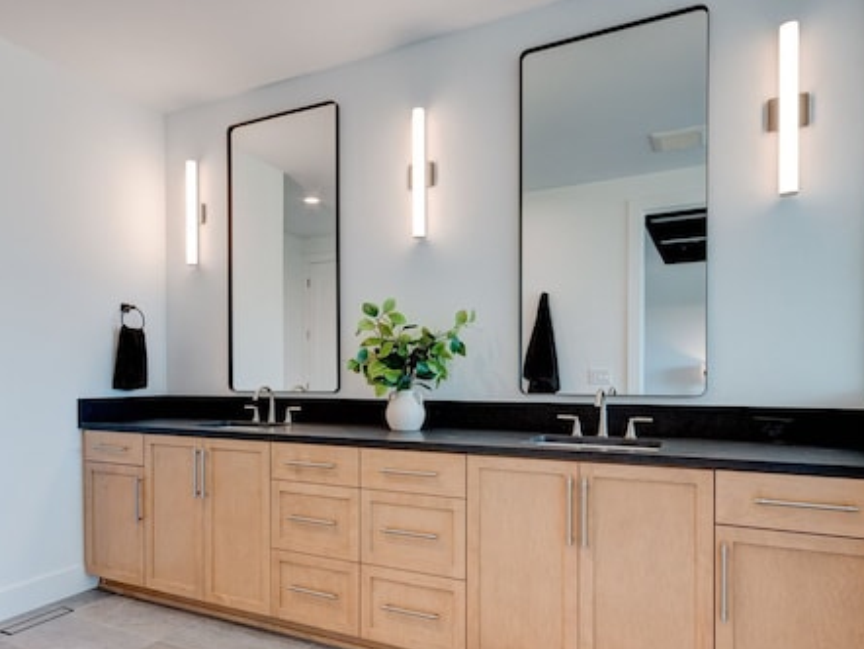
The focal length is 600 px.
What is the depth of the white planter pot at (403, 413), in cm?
260.4
